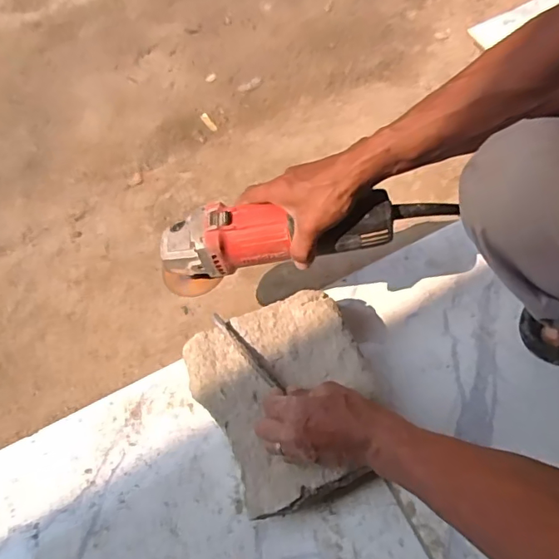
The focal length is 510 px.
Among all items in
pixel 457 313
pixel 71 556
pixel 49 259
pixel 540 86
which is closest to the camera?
pixel 540 86

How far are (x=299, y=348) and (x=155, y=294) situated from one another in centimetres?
28.7

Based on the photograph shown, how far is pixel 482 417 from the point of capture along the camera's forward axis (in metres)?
0.59

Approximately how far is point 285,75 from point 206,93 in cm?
19.1

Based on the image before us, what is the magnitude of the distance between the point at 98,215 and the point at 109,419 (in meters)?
0.48

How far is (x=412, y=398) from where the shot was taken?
23.68 inches

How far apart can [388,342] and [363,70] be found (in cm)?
80.5

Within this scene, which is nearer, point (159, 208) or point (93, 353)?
point (93, 353)

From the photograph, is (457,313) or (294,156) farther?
(294,156)

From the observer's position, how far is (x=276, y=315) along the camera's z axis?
0.57 meters

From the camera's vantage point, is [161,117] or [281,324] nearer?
[281,324]

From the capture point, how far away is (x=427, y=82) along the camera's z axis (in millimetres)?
1147

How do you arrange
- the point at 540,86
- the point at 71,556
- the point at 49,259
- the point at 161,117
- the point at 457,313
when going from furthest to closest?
the point at 161,117, the point at 49,259, the point at 457,313, the point at 71,556, the point at 540,86

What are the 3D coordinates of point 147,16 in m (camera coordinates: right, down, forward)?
(-0.348, -0.695, 1.338)

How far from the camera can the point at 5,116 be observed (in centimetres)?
116.3

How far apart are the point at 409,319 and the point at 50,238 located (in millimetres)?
701

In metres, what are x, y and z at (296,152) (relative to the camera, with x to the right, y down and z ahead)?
(0.033, -0.248, 0.989)

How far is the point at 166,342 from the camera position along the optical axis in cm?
67.9

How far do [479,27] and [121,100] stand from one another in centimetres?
78.6

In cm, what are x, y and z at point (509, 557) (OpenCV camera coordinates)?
(13.3, 16.1, 29.2)

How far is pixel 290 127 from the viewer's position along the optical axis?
1.06 m

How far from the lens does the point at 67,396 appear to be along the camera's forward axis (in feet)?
2.16

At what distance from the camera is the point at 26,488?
1.934ft
